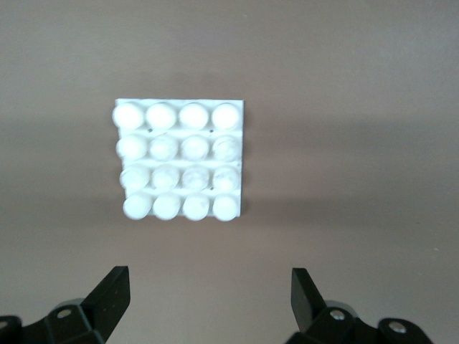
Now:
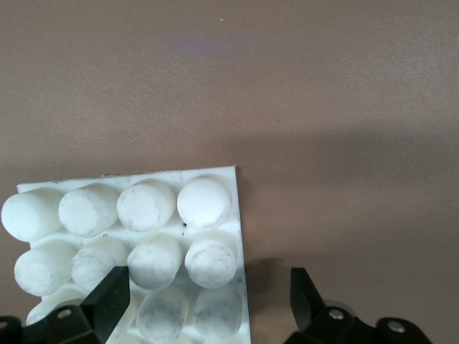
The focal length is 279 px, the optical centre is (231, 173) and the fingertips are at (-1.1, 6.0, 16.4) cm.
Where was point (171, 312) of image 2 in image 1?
[201, 175]
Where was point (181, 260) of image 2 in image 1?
[209, 148]
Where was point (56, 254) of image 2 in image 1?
[141, 139]
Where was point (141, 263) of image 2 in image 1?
[189, 146]
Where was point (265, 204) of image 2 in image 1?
[257, 123]
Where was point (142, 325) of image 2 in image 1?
[185, 181]
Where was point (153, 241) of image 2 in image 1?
[195, 136]
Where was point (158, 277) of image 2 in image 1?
[197, 155]
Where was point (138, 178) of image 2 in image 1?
[188, 101]
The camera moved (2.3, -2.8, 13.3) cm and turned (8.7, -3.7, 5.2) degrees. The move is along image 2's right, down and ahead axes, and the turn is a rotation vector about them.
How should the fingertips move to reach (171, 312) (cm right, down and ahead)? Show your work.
In image 1: (201, 175)
Lens distortion: small
Without the rotation = (201, 175) rotated by (-8.7, 3.7, -5.2) degrees = (221, 220)
Parallax in y = 220 - 312 = -92 px
Pixels from centre = 220 - 173 = 47 px
Depth = (focal length × move down - pixels from centre × move ahead) / parallax = (279 × (-2.8) - 47 × 13.3) / (-92) = (-781.2 - 625.1) / (-92) = -1406.3 / (-92) = 15.3 cm
Right of the camera ≈ -3.3 cm
Down from the camera ≈ 7.8 cm
From the fingertips = (right, down, depth) - fingertips = (-3.3, 7.8, 15.3) - (-1.1, 6.0, 16.4) = (-2.2, 1.8, -1.1) cm
Between the fingers? maybe
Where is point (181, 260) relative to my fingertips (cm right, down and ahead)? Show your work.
In image 1: (209, 148)
Lens distortion: small
Without the rotation = (209, 148) rotated by (-8.7, 3.7, -5.2) degrees = (227, 192)
Parallax in y = 192 - 260 = -68 px
Pixels from centre = 192 - 173 = 19 px
Depth = (focal length × move down - pixels from centre × move ahead) / parallax = (279 × (-2.8) - 19 × 13.3) / (-68) = (-781.2 - 252.7) / (-68) = -1033.9 / (-68) = 15.2 cm
Right of the camera = (x - centre x) × depth / focal length = (181 - 231) × 15.2 / 279 = -2.7 cm
Down from the camera = (y - centre y) × depth / focal length = (260 - 173) × 15.2 / 279 = 4.7 cm
From the fingertips = (right, down, depth) - fingertips = (-2.7, 4.7, 15.2) - (-1.1, 6.0, 16.4) = (-1.6, -1.3, -1.2) cm
Between the fingers? maybe
